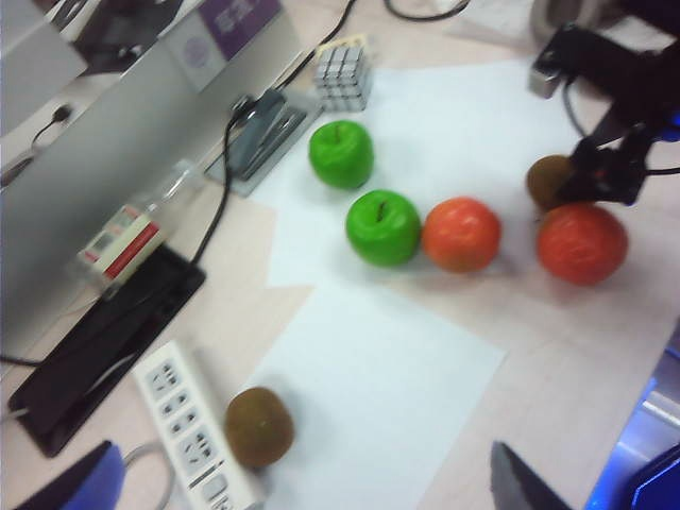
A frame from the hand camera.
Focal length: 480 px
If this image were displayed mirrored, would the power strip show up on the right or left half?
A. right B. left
A
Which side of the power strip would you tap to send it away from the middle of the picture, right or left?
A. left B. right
B
